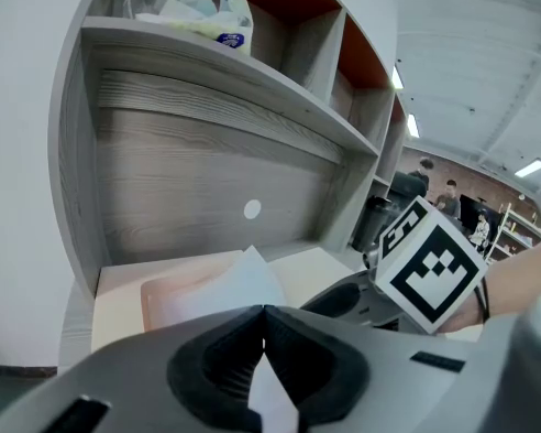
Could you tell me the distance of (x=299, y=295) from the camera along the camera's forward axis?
1.032 ft

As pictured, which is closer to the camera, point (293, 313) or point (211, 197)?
point (293, 313)

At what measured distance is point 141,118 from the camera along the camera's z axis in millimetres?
188

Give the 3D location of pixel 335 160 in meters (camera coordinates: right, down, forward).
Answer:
(0.210, -0.181, 0.503)

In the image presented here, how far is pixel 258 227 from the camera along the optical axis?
430mm

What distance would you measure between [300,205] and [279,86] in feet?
1.166

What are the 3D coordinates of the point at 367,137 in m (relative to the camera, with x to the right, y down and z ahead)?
(0.298, -0.245, 0.447)

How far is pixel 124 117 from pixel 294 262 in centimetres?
45.1

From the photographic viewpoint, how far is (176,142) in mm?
237

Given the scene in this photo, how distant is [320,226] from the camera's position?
59.3 centimetres

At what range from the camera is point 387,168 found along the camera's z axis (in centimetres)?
61.0

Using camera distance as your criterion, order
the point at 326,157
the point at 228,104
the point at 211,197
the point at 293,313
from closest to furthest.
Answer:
the point at 293,313 < the point at 228,104 < the point at 211,197 < the point at 326,157

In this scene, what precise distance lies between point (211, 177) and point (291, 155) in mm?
206

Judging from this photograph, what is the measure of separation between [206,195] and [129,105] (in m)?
0.200

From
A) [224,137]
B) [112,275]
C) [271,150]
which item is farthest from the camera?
[271,150]

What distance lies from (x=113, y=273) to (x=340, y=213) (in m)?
0.587

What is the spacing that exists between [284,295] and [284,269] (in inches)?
3.35

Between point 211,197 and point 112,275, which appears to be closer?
point 112,275

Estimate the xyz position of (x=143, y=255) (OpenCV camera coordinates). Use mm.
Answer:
(-245, 72, 265)

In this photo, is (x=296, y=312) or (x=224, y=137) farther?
(x=224, y=137)

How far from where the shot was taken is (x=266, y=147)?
347mm

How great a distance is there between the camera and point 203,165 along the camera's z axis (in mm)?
283

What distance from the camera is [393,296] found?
9.2 centimetres
